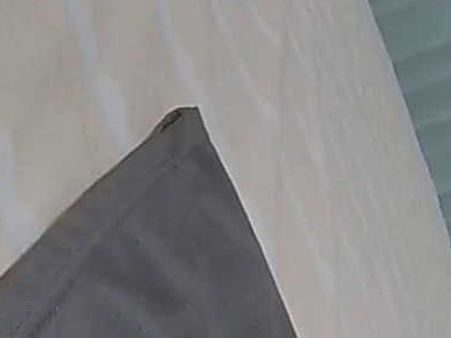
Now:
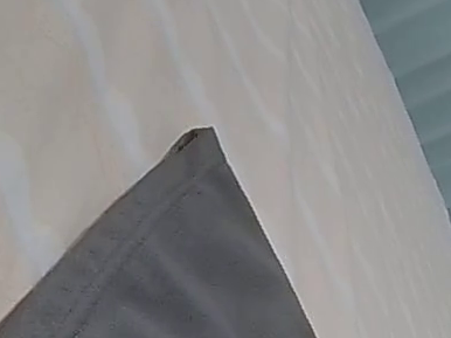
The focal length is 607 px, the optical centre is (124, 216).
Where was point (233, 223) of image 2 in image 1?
[215, 207]
